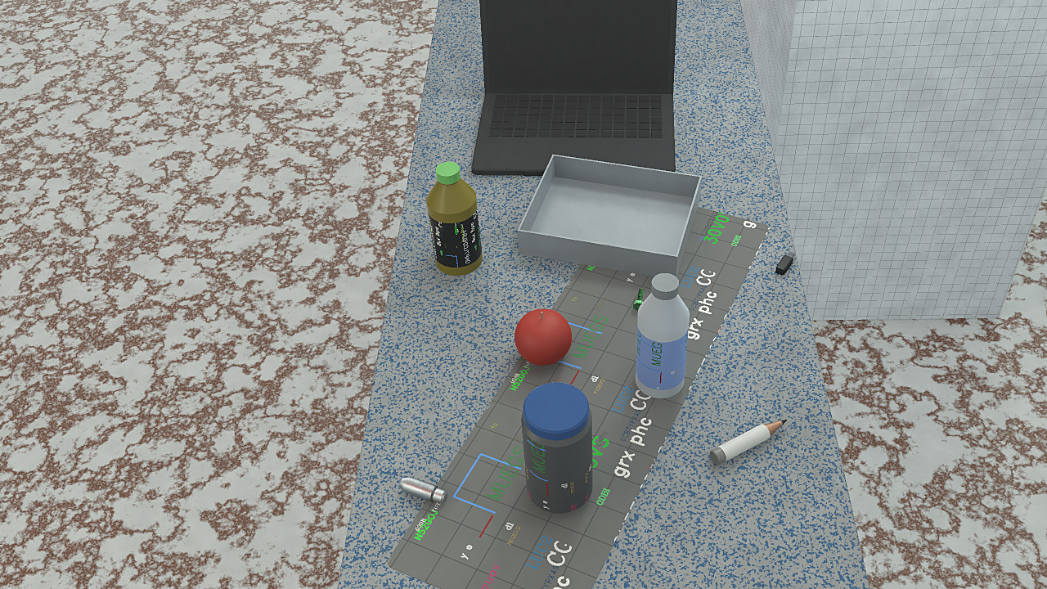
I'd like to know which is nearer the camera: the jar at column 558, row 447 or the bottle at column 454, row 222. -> the jar
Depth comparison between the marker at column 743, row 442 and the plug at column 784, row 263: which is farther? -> the plug
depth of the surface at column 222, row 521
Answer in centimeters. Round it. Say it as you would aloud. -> two hundred fifteen centimetres
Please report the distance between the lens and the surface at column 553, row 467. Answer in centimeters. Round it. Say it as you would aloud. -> one hundred eleven centimetres
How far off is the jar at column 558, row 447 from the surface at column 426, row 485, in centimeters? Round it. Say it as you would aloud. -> eighteen centimetres
